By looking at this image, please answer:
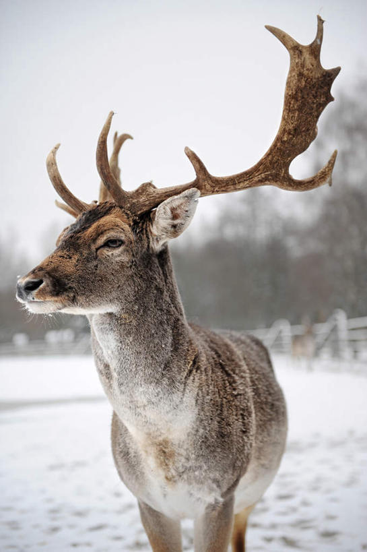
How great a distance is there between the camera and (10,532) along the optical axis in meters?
4.01

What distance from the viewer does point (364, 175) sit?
1515cm

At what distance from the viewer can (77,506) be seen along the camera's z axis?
184 inches

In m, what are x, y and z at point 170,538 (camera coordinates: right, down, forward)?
(-0.07, 1.47, 2.75)

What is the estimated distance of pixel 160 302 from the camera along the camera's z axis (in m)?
2.68

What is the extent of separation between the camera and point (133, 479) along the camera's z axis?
107 inches

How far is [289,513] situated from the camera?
165 inches

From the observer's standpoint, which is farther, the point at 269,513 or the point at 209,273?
the point at 209,273

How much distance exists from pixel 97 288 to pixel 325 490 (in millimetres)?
3381

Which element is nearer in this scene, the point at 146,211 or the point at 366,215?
the point at 146,211

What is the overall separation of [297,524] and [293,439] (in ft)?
9.54

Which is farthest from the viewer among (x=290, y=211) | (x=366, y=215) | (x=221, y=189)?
(x=290, y=211)

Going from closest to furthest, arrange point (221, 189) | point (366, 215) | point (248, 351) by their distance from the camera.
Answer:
1. point (221, 189)
2. point (248, 351)
3. point (366, 215)

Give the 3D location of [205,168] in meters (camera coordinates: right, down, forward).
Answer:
(0.13, -0.63, 2.89)

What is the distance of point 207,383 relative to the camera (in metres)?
2.73

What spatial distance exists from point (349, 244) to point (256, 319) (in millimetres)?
12210

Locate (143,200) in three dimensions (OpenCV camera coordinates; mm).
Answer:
(-229, -428, 2783)

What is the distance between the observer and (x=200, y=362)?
277 centimetres

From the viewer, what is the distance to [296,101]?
310 centimetres

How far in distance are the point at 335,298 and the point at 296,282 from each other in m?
5.96

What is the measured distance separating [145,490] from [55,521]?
2.08 m

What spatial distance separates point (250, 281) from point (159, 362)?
26.2 metres

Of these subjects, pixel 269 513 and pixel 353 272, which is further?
pixel 353 272
